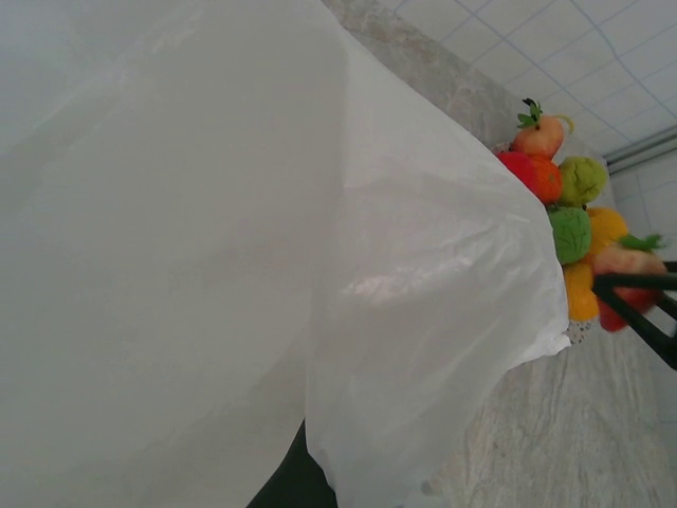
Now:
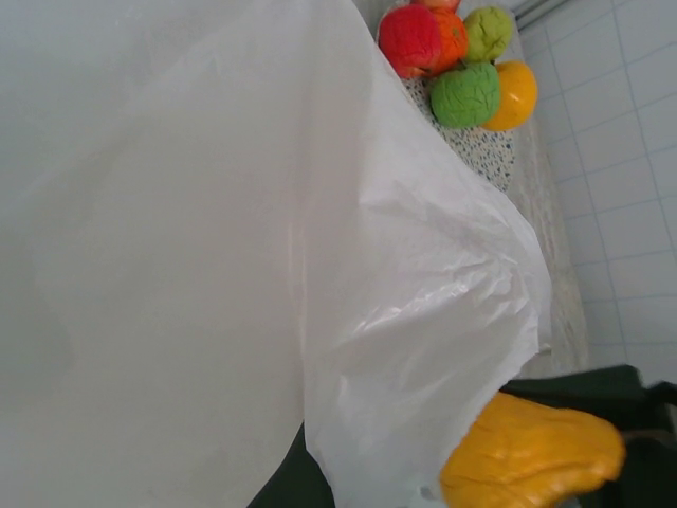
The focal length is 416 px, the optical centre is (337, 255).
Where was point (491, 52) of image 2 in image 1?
[583, 196]
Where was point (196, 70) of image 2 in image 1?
[324, 188]
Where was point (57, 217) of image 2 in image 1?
[198, 295]
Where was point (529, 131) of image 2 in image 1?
hidden
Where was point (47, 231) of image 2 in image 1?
[188, 305]
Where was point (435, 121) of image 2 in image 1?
hidden
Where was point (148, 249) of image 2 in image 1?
[259, 334]
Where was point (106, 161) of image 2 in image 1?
[243, 254]
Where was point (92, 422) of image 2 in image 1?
[183, 485]
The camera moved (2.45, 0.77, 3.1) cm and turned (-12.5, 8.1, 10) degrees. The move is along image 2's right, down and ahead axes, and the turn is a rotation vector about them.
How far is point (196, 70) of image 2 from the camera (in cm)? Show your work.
In image 1: (324, 188)
Lens distortion: small
Without the rotation = (324, 188) rotated by (12.5, -8.1, -10) degrees = (241, 97)
Parallax in x = 241 − 196 = 45 px
Pixels from centre = 241 − 337 = -96 px
Depth = (focal length × move right − pixels from centre × move ahead) / parallax = (416 × 2.45 − (-96) × 3.1) / 45 = (1019.2 − (-297.6)) / 45 = 1316.8 / 45 = 29.3 cm
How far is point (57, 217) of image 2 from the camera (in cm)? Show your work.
In image 1: (198, 295)
Lens distortion: small
Without the rotation = (198, 295) rotated by (12.5, -8.1, -10) degrees = (131, 234)
Parallax in x = 131 − 57 = 74 px
Pixels from centre = 131 − 337 = -206 px
Depth = (focal length × move right − pixels from centre × move ahead) / parallax = (416 × 2.45 − (-206) × 3.1) / 74 = (1019.2 − (-638.6)) / 74 = 1657.8 / 74 = 22.4 cm
